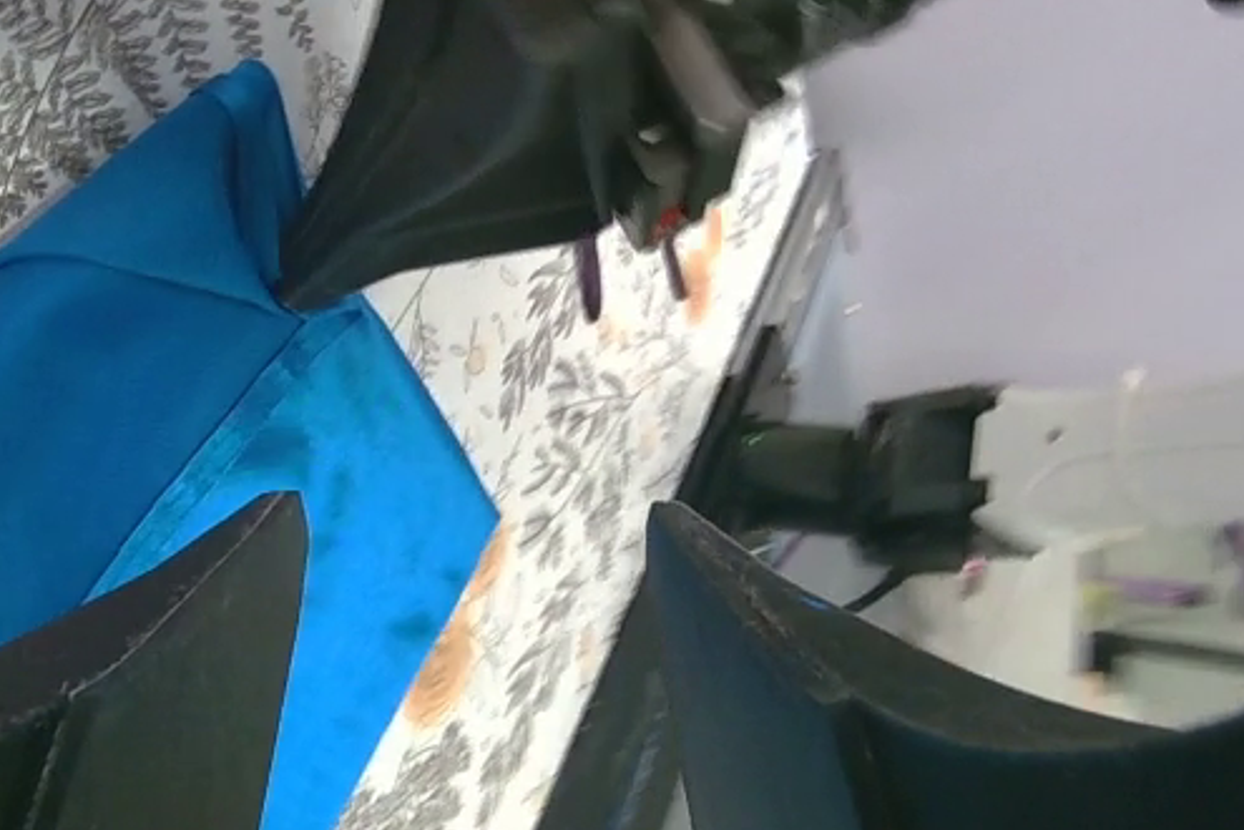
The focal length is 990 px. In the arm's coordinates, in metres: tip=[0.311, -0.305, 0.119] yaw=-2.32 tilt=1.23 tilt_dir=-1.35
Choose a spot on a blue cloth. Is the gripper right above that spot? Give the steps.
Blue cloth: pixel (116, 388)
Spot straight below the gripper: (99, 490)
Offset right in the image ≈ 0.003 m
Offset up in the image ≈ 0.020 m
Image right, in the arm's axes = (cos(yaw), sin(yaw)) = (cos(-2.32), sin(-2.32)) = (-0.681, -0.732)
Image up, in the arm's axes = (-sin(yaw), cos(yaw)) = (0.732, -0.681)
Move = offset right × image right + offset up × image up = 0.003 × (-0.681, -0.732) + 0.020 × (0.732, -0.681) = (0.013, -0.016) m
New position = tip + move = (0.311, -0.305) + (0.013, -0.016) = (0.324, -0.321) m
Distance to move = √(0.013² + (-0.016)²) = 0.021 m
Lined up (within 0.02 m)? 0.021 ≥ 0.02, so no
